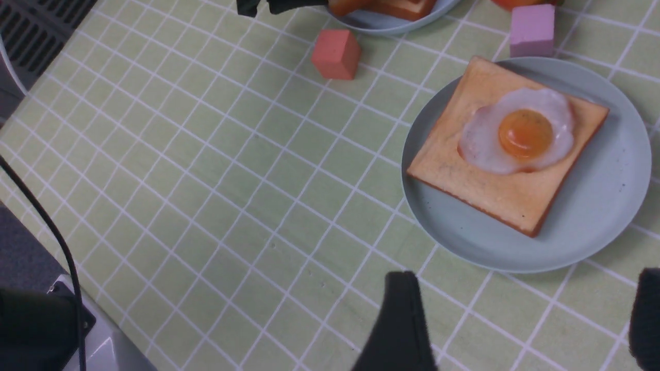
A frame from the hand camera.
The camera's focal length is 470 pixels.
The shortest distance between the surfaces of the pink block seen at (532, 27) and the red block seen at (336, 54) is 148 mm.
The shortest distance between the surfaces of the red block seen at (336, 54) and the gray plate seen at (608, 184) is 92 mm.
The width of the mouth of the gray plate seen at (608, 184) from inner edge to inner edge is 178 mm.
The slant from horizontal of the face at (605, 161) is 1°.
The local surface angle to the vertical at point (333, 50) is 90°.
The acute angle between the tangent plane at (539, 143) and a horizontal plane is 31°.
